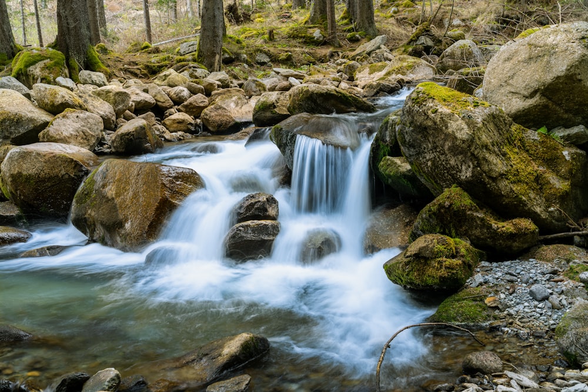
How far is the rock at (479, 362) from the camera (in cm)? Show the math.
Endpoints: (462, 363), (502, 363)
Actual span: about 29.4 cm
Apparent span = 502 - 462 = 40 px
Focal length: about 410 px
Distance from the camera = focal length * actual span / apparent span = 410 * 29.4 / 40 = 301.4 cm
